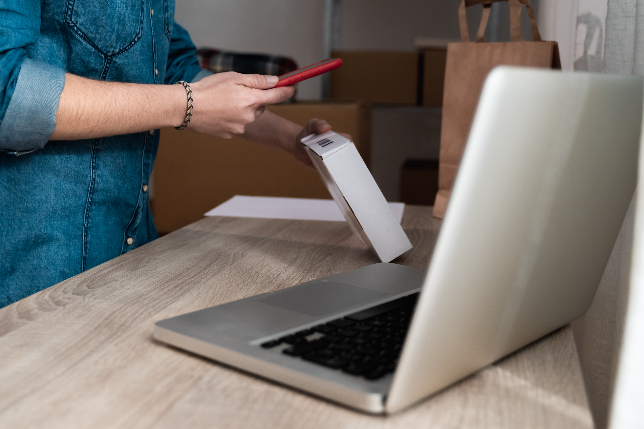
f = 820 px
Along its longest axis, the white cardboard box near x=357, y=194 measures 174 mm.
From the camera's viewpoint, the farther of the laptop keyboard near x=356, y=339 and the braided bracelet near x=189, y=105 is the braided bracelet.
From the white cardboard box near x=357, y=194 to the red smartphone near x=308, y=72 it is 158 mm.
